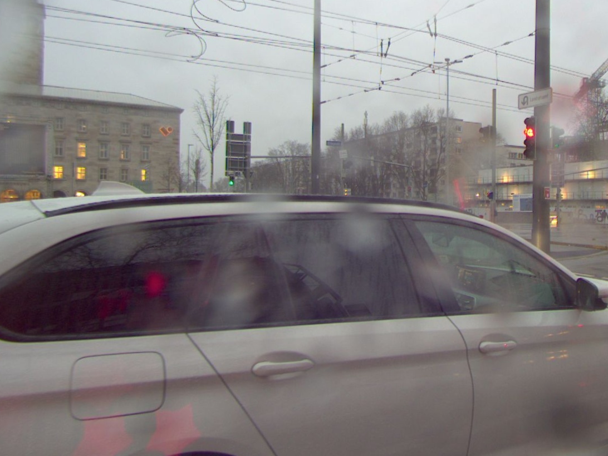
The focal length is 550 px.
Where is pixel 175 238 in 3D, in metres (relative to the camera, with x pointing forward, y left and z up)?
(2.08, 0.46, -0.03)

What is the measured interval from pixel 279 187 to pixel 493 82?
1336 cm

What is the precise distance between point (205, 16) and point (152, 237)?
0.79m

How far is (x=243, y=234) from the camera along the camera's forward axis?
215 centimetres

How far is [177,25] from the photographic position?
2.09 m

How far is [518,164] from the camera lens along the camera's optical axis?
14.5 meters

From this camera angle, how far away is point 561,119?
13.7m

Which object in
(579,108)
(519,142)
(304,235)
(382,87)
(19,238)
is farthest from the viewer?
(382,87)

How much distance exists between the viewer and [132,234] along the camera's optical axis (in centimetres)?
204

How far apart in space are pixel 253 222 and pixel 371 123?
848 inches

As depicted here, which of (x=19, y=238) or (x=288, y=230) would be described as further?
(x=288, y=230)

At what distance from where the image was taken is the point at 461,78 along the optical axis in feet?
47.7

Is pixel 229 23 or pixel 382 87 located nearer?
pixel 229 23

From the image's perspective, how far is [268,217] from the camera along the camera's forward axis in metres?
2.21

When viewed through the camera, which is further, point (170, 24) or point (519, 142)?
point (519, 142)

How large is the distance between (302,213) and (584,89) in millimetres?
13608

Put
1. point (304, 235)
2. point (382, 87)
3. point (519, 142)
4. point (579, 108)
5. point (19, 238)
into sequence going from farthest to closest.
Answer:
1. point (382, 87)
2. point (519, 142)
3. point (579, 108)
4. point (304, 235)
5. point (19, 238)

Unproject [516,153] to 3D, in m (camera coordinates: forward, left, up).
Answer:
(14.32, -5.78, 1.95)

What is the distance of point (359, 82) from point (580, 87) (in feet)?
35.6

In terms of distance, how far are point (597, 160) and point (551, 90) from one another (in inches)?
2716

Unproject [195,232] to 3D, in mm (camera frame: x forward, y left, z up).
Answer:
(2110, 399, -14)

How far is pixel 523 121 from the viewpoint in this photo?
1432 cm

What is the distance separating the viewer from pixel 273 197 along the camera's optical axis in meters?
2.28
